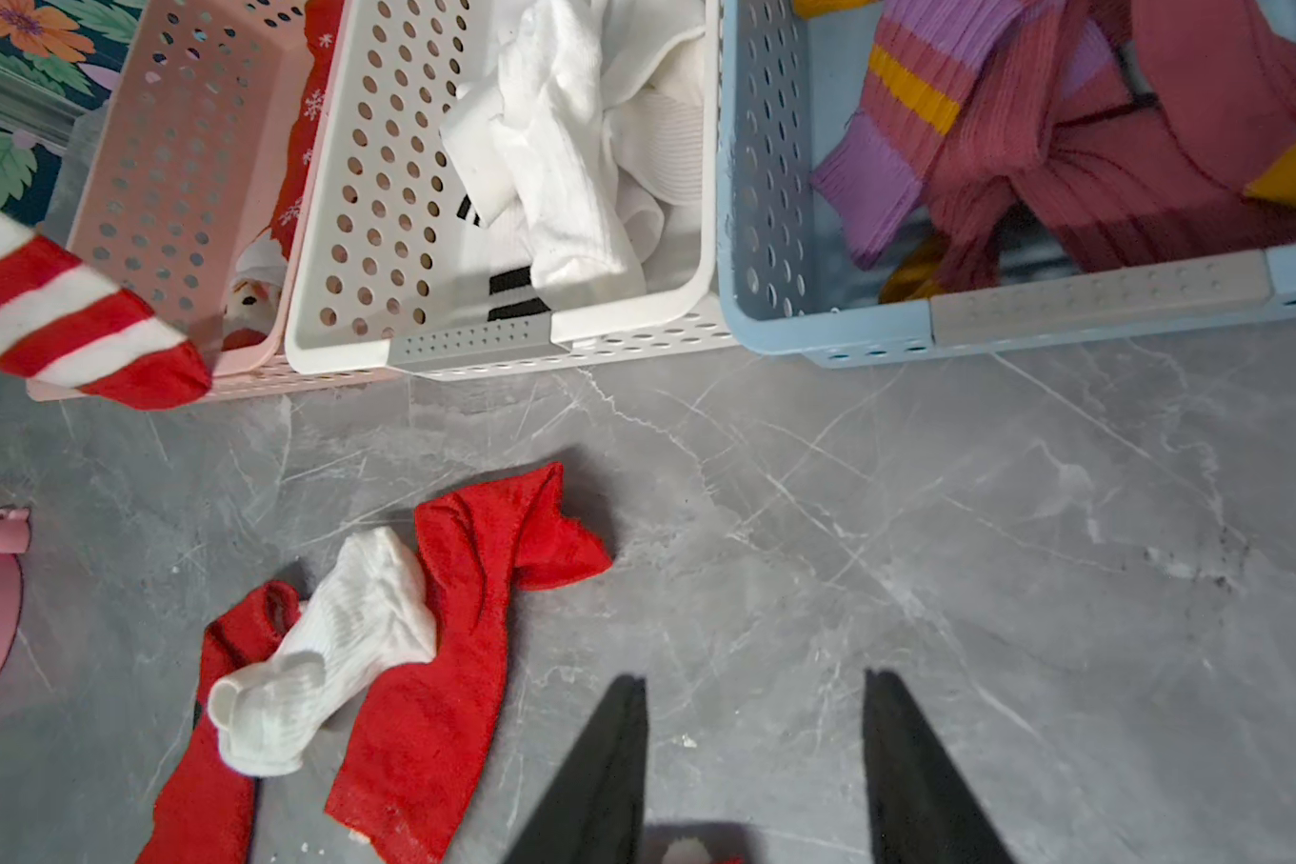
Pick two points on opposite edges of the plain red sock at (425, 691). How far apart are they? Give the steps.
Actual span ≈ 18.4 cm
Edge pixels: (349, 828), (555, 463)
Span in the image = √((555 − 349)² + (828 − 463)²) = 419 px
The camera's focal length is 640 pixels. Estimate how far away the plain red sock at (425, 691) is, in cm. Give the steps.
Depth = focal length × actual span ÷ span in the image = 640 × 18.4 ÷ 419 = 28.1 cm
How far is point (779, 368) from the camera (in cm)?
28.7
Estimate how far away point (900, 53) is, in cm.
24.4
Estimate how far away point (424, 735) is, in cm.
29.5
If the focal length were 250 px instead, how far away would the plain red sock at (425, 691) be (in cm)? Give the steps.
Depth = focal length × actual span ÷ span in the image = 250 × 18.4 ÷ 419 = 11.0 cm
